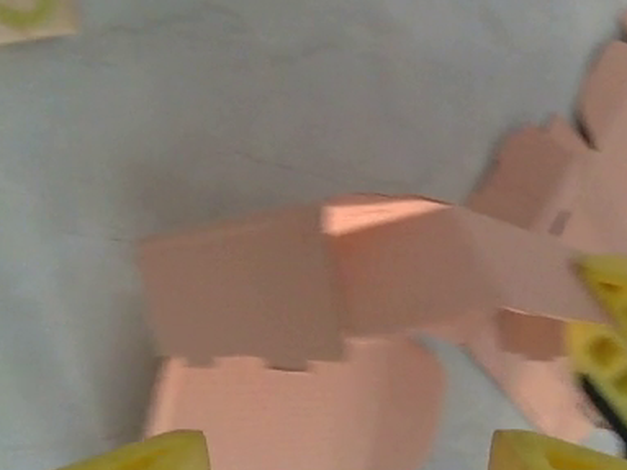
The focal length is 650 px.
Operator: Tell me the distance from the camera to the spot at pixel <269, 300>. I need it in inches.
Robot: 6.8
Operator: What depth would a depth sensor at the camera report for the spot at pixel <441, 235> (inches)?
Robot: 7.0
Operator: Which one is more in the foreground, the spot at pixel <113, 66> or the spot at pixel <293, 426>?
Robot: spot at pixel <113, 66>
